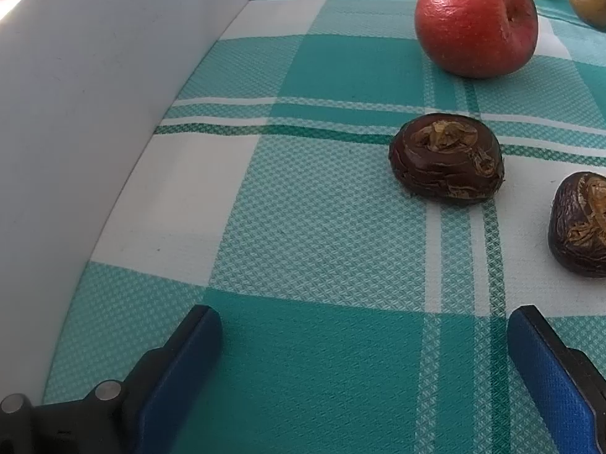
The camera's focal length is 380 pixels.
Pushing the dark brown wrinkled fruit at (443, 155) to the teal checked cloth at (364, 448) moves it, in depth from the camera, closer
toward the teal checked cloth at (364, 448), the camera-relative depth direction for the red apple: closer
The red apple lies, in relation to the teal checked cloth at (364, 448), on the right side of it in the image.
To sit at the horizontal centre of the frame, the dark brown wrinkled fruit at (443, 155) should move left.
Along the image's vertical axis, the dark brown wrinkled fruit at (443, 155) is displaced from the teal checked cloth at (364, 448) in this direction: up.
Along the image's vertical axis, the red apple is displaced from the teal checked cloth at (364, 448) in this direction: up.
